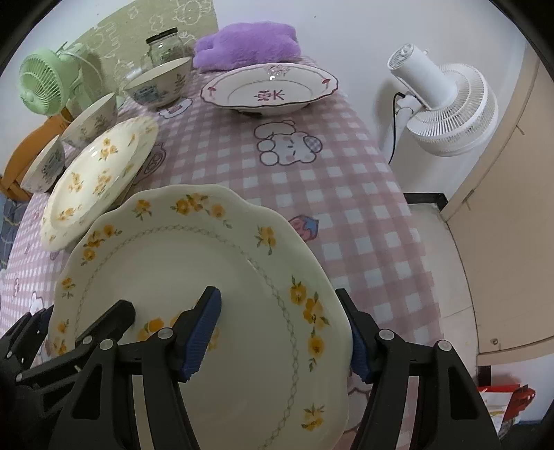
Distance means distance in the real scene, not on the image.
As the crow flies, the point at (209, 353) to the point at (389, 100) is 28.7 in.
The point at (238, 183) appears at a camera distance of 6.8 in.
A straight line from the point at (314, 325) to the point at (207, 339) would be 2.0 in long.
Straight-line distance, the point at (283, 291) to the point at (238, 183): 4.1 in.
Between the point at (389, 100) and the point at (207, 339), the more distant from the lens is the point at (389, 100).
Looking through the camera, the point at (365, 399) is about 3.6 in away.
